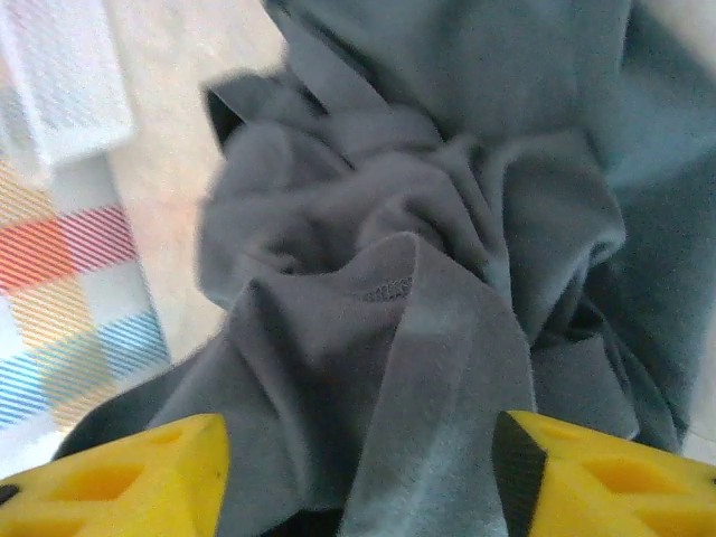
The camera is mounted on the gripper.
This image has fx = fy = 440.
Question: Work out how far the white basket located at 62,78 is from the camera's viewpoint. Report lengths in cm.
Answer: approx. 41.8 centimetres

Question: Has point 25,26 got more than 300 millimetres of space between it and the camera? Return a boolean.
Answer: true

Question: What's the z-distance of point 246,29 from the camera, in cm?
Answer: approx. 30.4 centimetres

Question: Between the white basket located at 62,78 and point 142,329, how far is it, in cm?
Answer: approx. 40.3 centimetres

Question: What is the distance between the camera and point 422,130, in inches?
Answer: approx. 7.3 inches

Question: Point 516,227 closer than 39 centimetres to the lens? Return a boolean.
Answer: true

